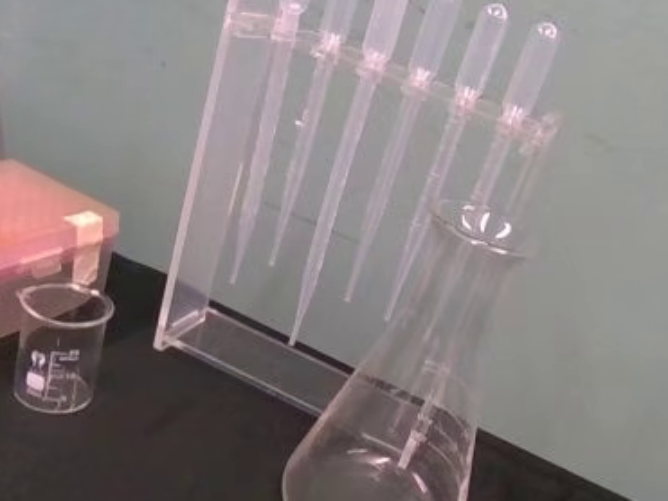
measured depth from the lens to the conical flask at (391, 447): 31 cm
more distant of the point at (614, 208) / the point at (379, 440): the point at (614, 208)
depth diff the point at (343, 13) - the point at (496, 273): 9 cm
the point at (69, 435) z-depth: 32 cm
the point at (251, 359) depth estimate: 41 cm
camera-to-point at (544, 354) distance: 65 cm
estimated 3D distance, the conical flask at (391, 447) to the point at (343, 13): 20 cm
